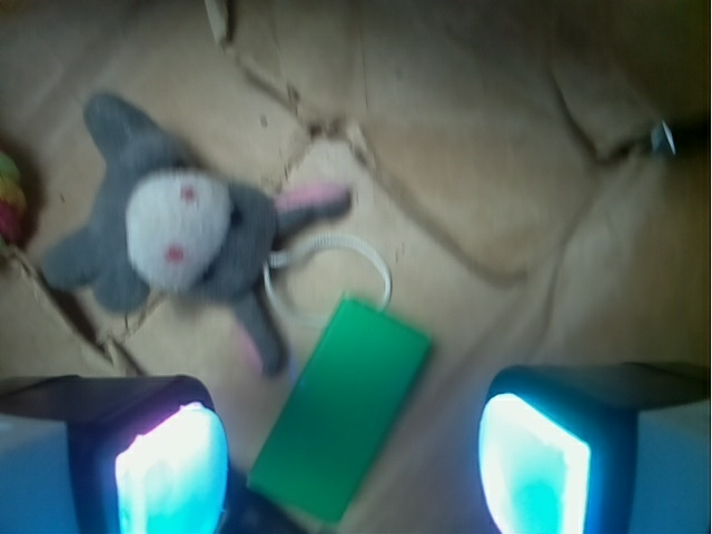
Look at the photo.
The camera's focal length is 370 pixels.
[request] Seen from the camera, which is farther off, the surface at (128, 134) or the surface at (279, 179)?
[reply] the surface at (279, 179)
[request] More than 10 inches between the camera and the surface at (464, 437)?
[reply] no
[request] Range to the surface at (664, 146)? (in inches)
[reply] 3.4 inches
